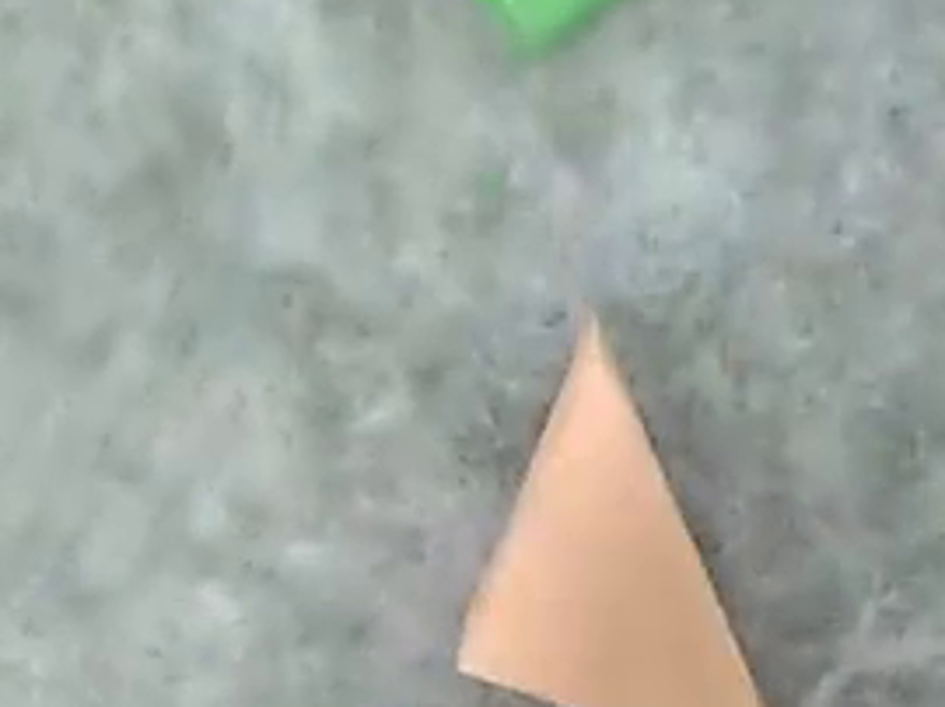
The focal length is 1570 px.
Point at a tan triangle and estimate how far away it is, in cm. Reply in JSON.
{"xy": [607, 589], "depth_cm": 15.4}
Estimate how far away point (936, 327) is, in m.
0.157
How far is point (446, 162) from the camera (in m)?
0.148
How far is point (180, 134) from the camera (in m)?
0.144
